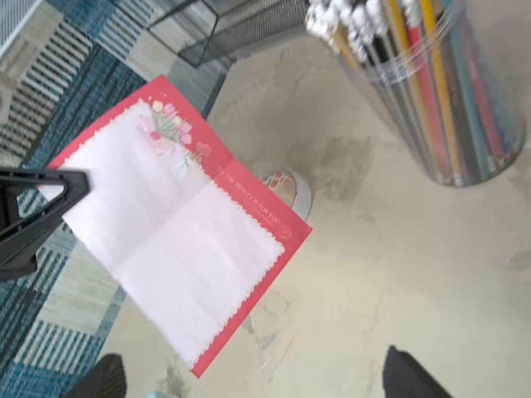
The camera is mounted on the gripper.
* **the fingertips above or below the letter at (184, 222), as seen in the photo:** below
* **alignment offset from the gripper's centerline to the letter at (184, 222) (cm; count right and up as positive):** (-5, -5)
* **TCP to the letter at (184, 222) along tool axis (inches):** 6
